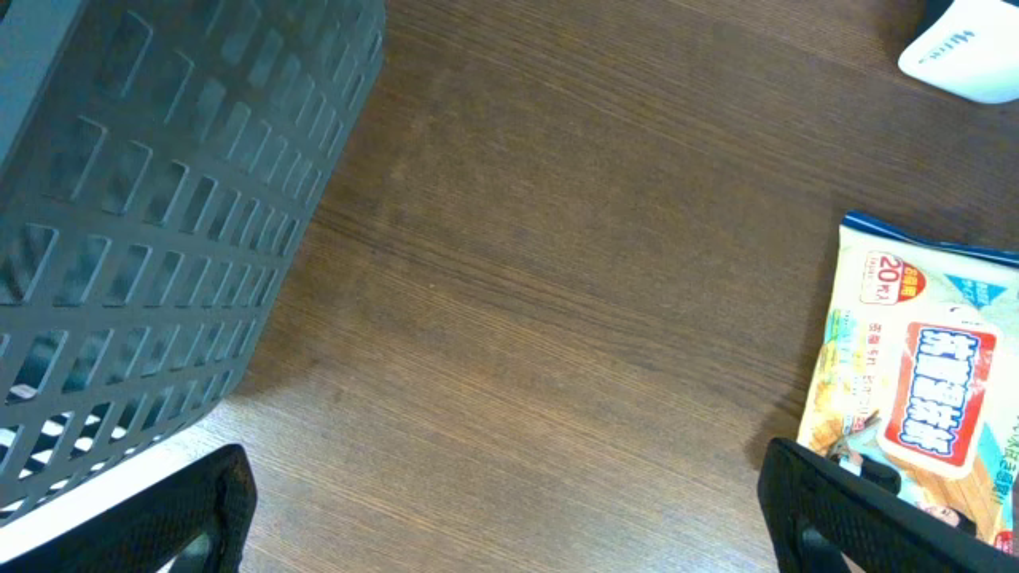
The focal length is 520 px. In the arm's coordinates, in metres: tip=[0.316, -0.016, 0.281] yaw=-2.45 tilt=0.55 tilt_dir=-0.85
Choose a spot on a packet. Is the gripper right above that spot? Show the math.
Packet: pixel (911, 416)
Where the gripper would land: (513, 370)
Error right in the picture ≈ 0.276 m
Error up in the picture ≈ -0.026 m
Picture right, in the arm's axes = (cos(yaw), sin(yaw)) = (cos(-2.45), sin(-2.45)) = (-0.770, -0.638)
Picture up, in the arm's axes = (-sin(yaw), cos(yaw)) = (0.638, -0.770)
Move = error right × picture right + error up × picture up = 0.276 × (-0.770, -0.638) + (-0.026) × (0.638, -0.770) = (-0.229, -0.156) m
New position = tip + move = (0.316, -0.016) + (-0.229, -0.156) = (0.087, -0.172) m
Length of the move = √((-0.229)² + (-0.156)²) = 0.277 m
Lined up (within 0.02 m)? 0.277 ≥ 0.02, so no
